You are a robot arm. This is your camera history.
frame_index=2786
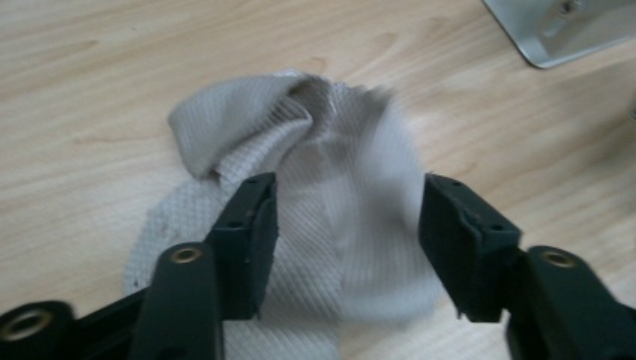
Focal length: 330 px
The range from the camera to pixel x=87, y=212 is 15.4 cm.
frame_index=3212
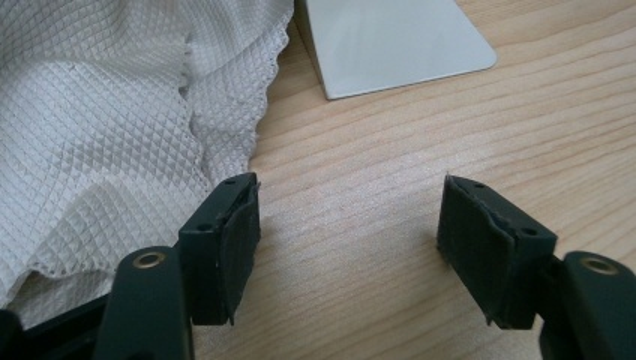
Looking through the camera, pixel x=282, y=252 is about 10.5 cm away.
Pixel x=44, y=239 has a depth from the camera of 10.1 cm.
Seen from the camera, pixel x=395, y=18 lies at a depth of 16.6 cm.
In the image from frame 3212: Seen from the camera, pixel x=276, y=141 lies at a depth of 12.6 cm.
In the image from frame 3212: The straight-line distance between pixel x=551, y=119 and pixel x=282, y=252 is 12.2 cm.
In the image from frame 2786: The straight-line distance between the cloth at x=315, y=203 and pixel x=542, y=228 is 12.2 cm.
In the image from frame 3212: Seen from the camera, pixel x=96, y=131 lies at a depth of 11.6 cm.
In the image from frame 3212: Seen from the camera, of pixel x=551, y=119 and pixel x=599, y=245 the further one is pixel x=551, y=119.
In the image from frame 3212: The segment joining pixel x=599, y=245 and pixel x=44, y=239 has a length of 17.9 cm.
